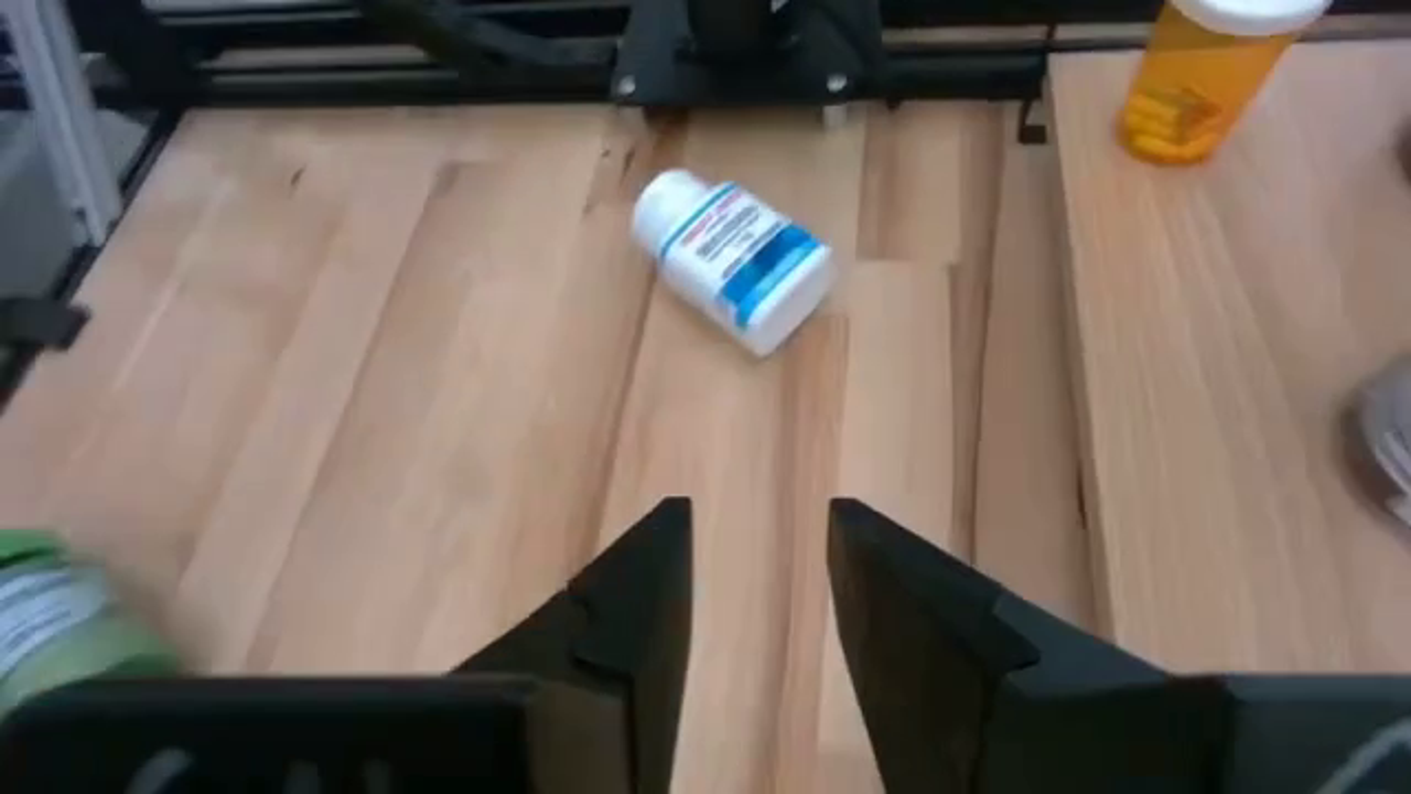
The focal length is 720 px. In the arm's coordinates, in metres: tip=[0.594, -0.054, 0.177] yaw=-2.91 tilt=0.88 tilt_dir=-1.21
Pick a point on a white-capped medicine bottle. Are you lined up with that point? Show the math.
White-capped medicine bottle: pixel (741, 261)
Going straight down, the gripper lands at: (800, 680)
Offset right in the image ≈ -0.012 m
Offset up in the image ≈ 0.154 m
Image right, in the arm's axes = (cos(yaw), sin(yaw)) = (cos(-2.91), sin(-2.91)) = (-0.973, -0.230)
Image up, in the arm's axes = (-sin(yaw), cos(yaw)) = (0.230, -0.973)
Move = offset right * image right + offset up * image up = -0.012 * (-0.973, -0.230) + 0.154 * (0.230, -0.973) = (0.047, -0.147) m
Goal = tip + move = (0.594, -0.054) + (0.047, -0.147) = (0.641, -0.201) m
Distance to move = sqrt(0.047^2 + (-0.147)^2) = 0.154 m
Lined up (within 0.02 m)? 0.154 >= 0.02, so no
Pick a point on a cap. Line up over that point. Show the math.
Cap: pixel (677, 190)
Going straight down, the gripper lands at: (800, 680)
Offset right in the image ≈ -0.039 m
Offset up in the image ≈ 0.194 m
Image right, in the arm's axes = (cos(yaw), sin(yaw)) = (cos(-2.91), sin(-2.91)) = (-0.973, -0.230)
Image up, in the arm's axes = (-sin(yaw), cos(yaw)) = (0.230, -0.973)
Move = offset right * image right + offset up * image up = -0.039 * (-0.973, -0.230) + 0.194 * (0.230, -0.973) = (0.083, -0.180) m
Goal = tip + move = (0.594, -0.054) + (0.083, -0.180) = (0.677, -0.234) m
Distance to move = sqrt(0.083^2 + (-0.180)^2) = 0.198 m
Lined up already (within 0.02 m)? 0.198 >= 0.02, so no
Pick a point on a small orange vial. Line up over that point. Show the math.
Small orange vial: pixel (1218, 45)
Going straight down, the gripper lands at: (800, 680)
Offset right in the image ≈ 0.148 m
Offset up in the image ≈ 0.174 m
Image right, in the arm's axes = (cos(yaw), sin(yaw)) = (cos(-2.91), sin(-2.91)) = (-0.973, -0.230)
Image up, in the arm's axes = (-sin(yaw), cos(yaw)) = (0.230, -0.973)
Move = offset right * image right + offset up * image up = 0.148 * (-0.973, -0.230) + 0.174 * (0.230, -0.973) = (-0.104, -0.203) m
Goal = tip + move = (0.594, -0.054) + (-0.104, -0.203) = (0.490, -0.257) m
Distance to move = sqrt((-0.104)^2 + (-0.203)^2) = 0.228 m
Lined up already (within 0.02 m)? 0.228 >= 0.02, so no
